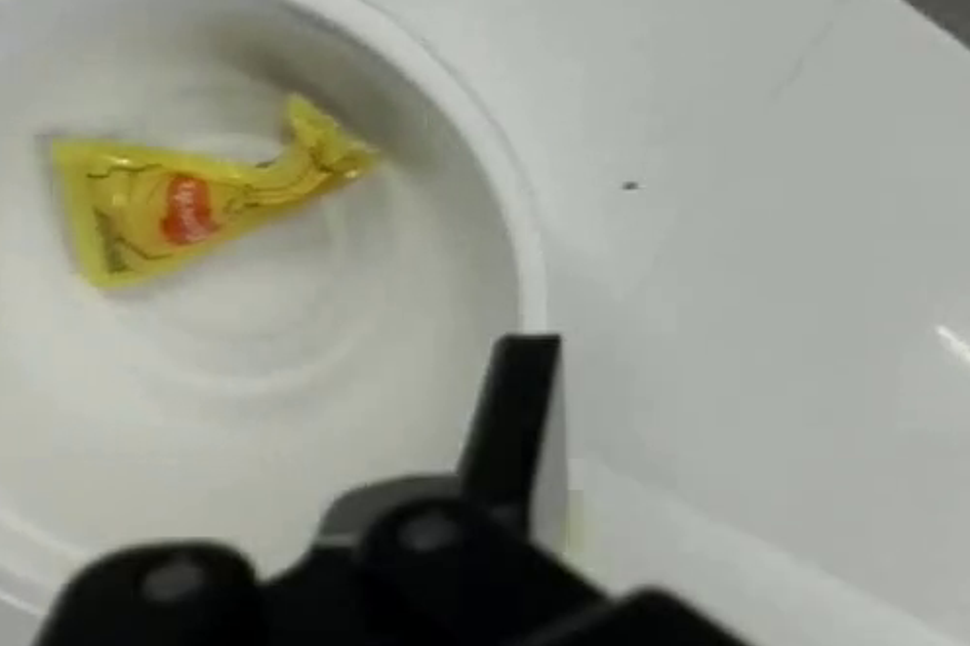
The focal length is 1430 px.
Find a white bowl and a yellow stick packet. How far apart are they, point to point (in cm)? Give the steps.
White bowl: at (65, 420), depth ≈ 33.8 cm
Yellow stick packet: at (161, 205), depth ≈ 32.8 cm
Offset across the image ≈ 5.7 cm
Depth offset = 33.8 - 32.8 = 1.0 cm
Distance = √(offset across the image² + depth offset²) = √(5.7² + 1.0²) = 5.8 cm
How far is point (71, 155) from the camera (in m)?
0.327
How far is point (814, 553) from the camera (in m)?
0.382
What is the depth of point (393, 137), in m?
0.333
